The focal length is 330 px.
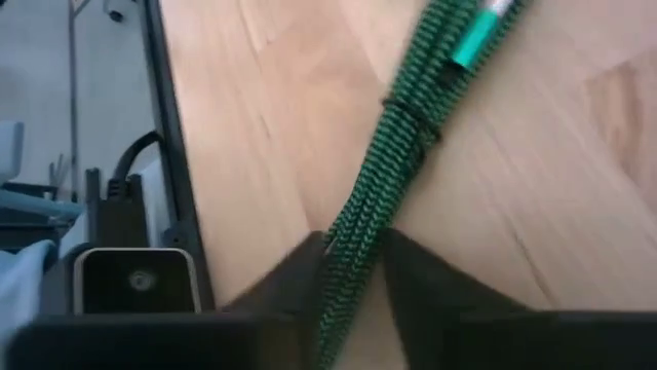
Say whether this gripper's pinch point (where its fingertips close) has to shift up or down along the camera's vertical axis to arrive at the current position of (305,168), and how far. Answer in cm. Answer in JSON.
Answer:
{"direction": "up", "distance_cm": 2.5}

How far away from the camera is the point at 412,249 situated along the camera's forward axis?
0.292 ft

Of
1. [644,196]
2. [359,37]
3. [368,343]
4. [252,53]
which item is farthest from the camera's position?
[252,53]

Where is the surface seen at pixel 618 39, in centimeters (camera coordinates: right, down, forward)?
(7.4, -3.7, 8.4)

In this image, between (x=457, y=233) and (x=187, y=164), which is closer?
(x=457, y=233)

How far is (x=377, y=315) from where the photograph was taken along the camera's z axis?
97 mm

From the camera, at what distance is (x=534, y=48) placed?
3.48 inches

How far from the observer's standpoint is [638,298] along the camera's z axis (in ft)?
0.24

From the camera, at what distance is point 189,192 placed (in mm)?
151

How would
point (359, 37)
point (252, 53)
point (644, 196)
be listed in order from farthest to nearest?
point (252, 53) > point (359, 37) > point (644, 196)

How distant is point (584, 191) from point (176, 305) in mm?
131

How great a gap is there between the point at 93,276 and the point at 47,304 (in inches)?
0.51

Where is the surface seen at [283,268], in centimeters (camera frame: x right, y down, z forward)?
(-1.0, 1.9, 7.5)

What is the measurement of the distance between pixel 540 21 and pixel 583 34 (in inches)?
0.43

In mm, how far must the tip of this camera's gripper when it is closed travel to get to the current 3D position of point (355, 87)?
55

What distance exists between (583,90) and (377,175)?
0.06m

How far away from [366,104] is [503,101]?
0.04 meters

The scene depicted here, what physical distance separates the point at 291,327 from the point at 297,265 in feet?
0.10

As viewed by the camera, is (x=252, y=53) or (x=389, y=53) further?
(x=252, y=53)

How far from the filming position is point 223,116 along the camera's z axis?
15.1 centimetres

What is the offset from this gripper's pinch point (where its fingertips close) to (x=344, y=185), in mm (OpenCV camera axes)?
(-5, -19, 4)

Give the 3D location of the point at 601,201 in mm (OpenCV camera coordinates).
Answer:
(66, 4, 80)

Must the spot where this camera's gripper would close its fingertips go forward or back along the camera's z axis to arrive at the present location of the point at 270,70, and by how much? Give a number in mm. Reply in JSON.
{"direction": "forward", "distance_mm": 32}

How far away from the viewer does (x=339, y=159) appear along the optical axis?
117 millimetres

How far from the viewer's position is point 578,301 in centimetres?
7.9

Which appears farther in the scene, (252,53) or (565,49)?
(252,53)

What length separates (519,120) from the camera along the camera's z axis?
0.287 ft
